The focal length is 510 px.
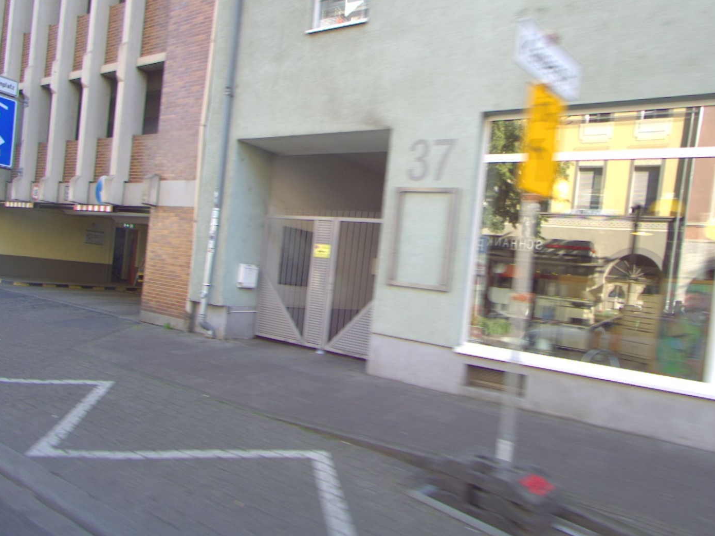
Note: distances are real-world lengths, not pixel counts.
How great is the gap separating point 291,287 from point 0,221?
456 inches

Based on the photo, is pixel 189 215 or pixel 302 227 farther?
pixel 302 227

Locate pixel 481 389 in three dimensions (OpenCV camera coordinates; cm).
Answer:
(149, 140, 592)

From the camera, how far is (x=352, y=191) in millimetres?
11261

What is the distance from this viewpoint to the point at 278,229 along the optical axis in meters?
9.38

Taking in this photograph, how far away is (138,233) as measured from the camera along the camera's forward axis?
65.8 feet

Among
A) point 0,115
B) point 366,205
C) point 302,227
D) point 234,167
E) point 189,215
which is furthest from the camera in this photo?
point 0,115

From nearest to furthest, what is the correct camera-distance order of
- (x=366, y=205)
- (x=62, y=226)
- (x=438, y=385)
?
(x=438, y=385)
(x=366, y=205)
(x=62, y=226)

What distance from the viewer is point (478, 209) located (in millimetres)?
6153

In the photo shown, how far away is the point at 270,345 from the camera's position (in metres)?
8.65

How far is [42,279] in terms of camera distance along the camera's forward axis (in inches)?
679

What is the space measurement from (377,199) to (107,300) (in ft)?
23.7

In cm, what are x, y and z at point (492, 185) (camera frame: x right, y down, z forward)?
(173, -101, 645)

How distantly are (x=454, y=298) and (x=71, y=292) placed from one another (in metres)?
12.4

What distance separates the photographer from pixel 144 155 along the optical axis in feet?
34.8

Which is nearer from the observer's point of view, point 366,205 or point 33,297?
point 366,205

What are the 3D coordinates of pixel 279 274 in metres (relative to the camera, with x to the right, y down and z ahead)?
(-1.35, 0.12, 9.01)

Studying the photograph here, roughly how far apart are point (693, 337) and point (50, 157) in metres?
13.0

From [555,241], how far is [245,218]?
6.57 metres

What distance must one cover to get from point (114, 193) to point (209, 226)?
309cm

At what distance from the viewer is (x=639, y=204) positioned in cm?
1114

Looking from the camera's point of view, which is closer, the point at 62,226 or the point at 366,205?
the point at 366,205

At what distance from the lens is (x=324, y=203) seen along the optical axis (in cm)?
1055
